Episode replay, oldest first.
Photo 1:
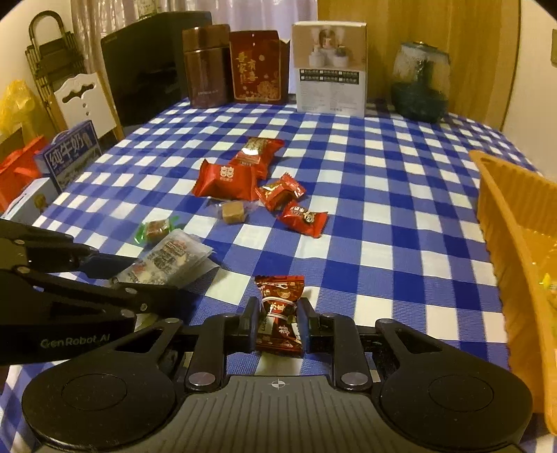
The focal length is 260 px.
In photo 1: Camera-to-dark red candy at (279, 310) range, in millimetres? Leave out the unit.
140
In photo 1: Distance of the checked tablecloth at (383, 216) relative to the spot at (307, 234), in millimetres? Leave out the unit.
79
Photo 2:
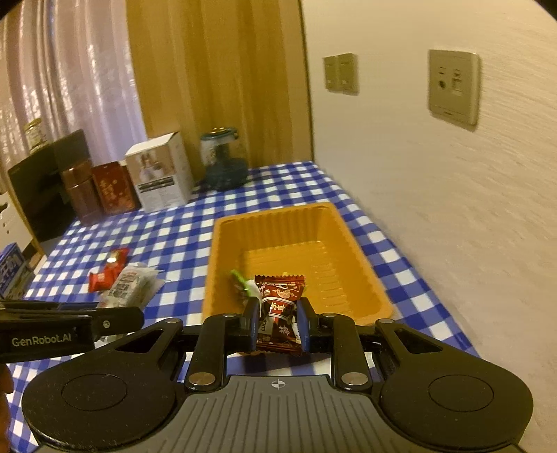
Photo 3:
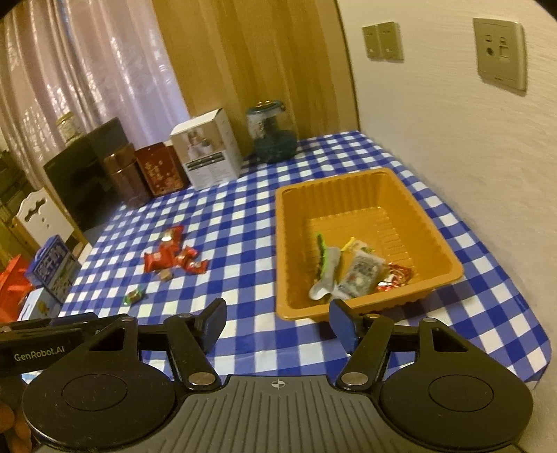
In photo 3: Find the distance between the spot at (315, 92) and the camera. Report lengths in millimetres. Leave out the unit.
685
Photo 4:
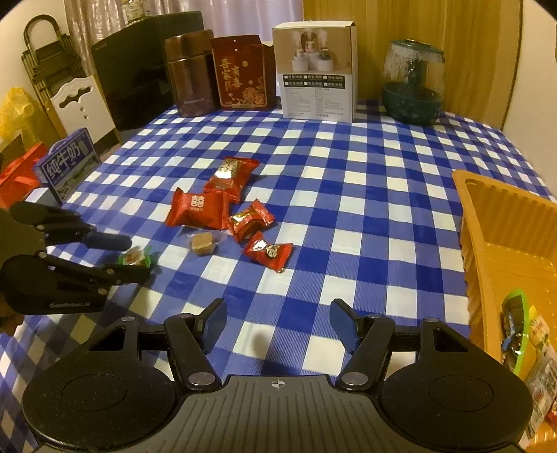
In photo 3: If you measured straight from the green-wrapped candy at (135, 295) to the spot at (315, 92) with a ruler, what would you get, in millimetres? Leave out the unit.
714
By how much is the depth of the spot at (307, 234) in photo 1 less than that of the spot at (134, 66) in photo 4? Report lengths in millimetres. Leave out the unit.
364
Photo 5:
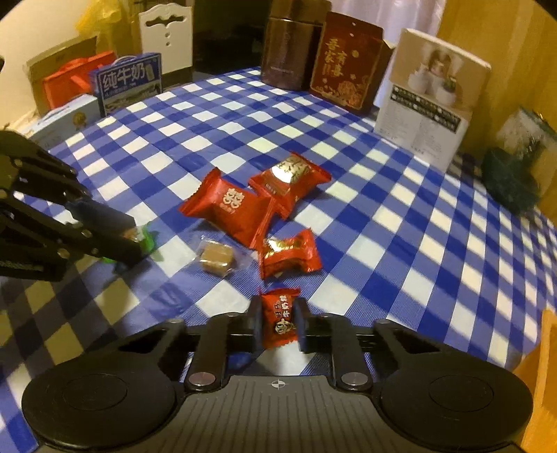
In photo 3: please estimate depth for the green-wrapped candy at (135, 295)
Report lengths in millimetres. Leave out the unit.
419
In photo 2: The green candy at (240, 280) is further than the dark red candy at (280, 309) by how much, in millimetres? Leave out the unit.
229
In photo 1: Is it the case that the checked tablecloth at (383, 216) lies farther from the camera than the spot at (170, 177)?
no
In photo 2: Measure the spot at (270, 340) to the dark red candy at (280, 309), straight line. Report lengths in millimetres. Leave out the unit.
18
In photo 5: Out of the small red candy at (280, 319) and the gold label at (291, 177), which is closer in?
small red candy
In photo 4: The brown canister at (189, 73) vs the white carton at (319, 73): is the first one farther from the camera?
yes
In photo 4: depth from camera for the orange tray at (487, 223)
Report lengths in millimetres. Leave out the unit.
207
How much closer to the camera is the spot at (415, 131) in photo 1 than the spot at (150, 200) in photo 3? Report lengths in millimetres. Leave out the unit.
356
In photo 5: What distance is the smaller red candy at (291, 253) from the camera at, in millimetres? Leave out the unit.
182
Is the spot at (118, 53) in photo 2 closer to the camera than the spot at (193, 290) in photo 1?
no
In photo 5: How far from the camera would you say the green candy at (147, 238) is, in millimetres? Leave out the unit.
177
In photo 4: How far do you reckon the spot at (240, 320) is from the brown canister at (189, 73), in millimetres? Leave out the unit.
497
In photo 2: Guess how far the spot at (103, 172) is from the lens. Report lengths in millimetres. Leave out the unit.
606
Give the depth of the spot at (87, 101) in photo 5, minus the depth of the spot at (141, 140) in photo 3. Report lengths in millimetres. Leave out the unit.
-944
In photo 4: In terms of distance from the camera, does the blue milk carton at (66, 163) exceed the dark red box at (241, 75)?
yes
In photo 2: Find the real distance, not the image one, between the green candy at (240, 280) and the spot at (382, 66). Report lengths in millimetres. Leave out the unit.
412
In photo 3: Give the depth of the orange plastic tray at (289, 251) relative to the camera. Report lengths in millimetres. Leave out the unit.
351
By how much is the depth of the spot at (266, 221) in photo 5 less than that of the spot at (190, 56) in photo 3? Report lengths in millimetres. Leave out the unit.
368
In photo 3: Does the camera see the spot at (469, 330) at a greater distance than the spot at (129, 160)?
no
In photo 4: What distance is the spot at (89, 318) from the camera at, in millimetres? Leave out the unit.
202
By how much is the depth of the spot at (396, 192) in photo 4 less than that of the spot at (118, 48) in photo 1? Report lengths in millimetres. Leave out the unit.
275
